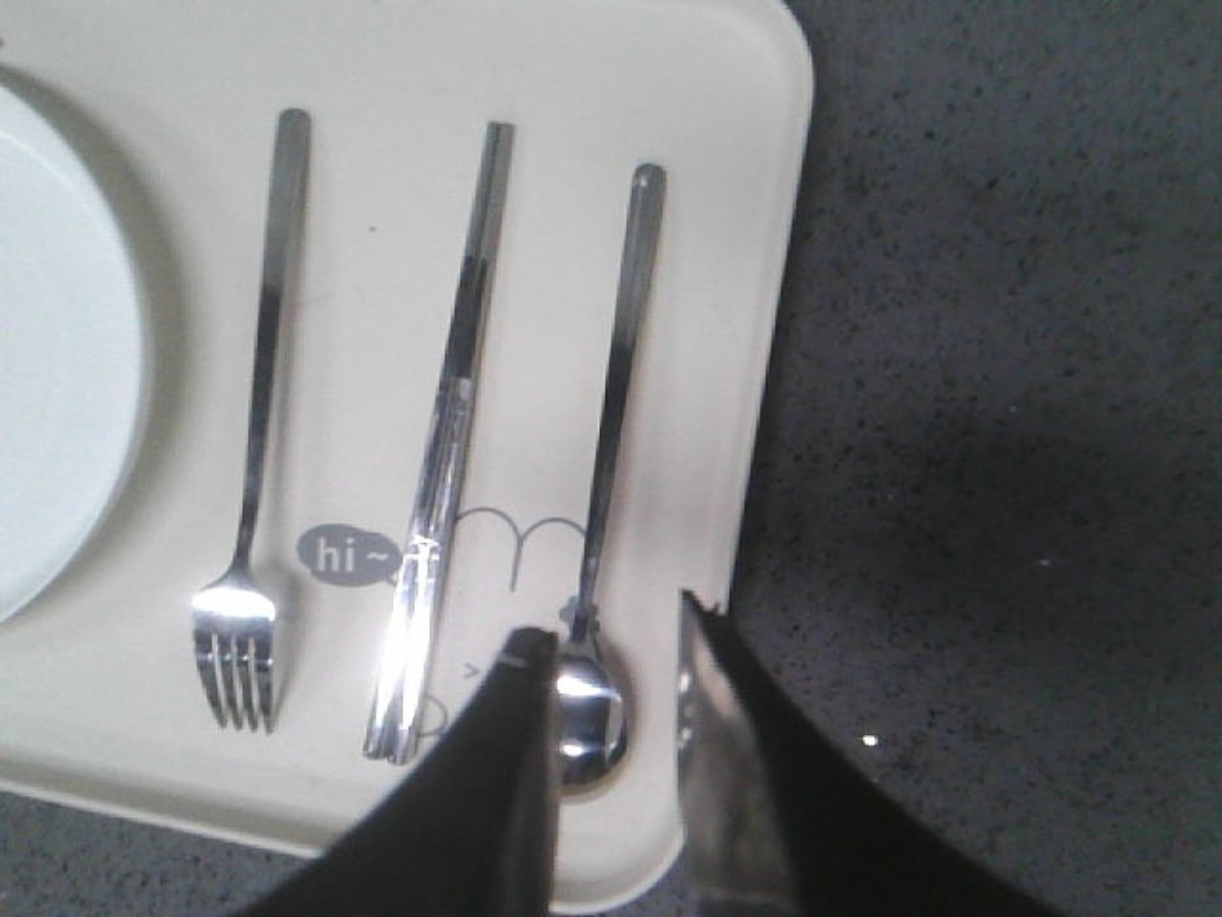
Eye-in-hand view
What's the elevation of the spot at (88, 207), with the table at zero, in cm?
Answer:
2.5
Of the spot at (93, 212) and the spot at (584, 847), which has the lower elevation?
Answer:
spot at (584, 847)
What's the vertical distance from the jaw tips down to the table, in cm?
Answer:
15.9
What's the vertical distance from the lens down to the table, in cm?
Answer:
27.6
